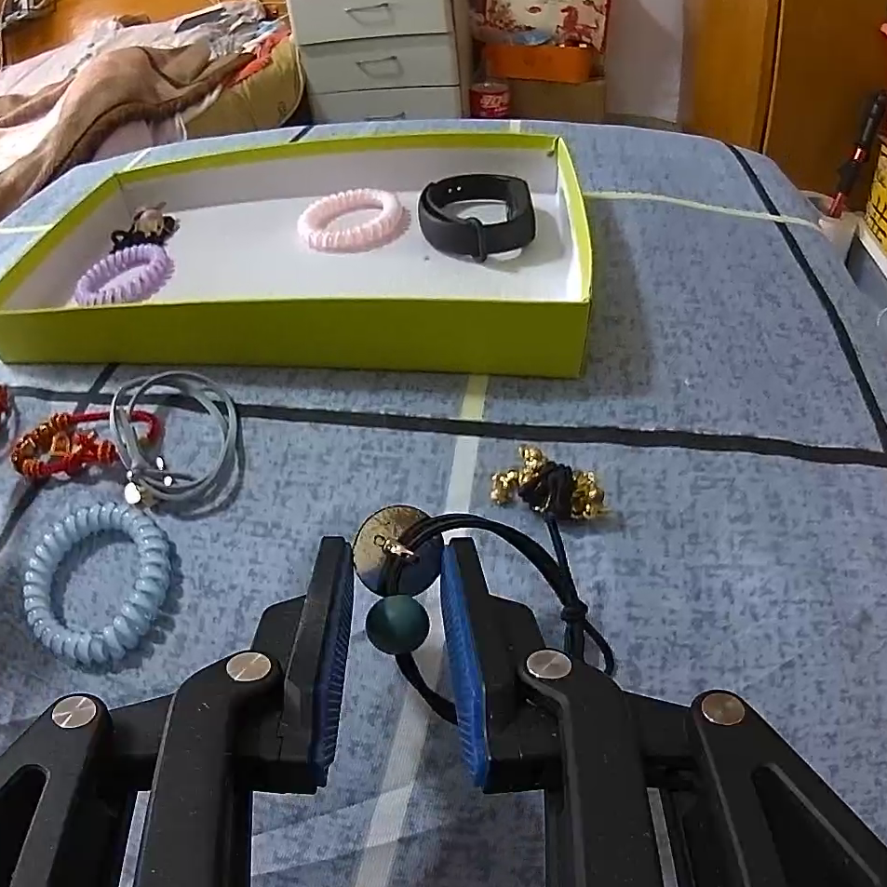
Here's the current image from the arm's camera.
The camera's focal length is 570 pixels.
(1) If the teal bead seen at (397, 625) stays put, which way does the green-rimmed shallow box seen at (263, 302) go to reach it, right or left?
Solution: right
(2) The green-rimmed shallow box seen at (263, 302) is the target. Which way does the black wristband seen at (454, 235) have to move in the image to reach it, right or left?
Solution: left
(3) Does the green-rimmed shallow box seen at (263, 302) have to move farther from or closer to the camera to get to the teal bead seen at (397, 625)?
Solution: closer
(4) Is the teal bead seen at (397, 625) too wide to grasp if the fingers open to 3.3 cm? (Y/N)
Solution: N
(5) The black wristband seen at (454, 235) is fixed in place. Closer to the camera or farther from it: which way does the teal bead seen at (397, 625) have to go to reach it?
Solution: farther
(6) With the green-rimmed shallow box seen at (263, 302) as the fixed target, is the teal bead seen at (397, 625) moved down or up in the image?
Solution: up
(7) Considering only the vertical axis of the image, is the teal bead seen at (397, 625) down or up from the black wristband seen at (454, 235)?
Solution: down
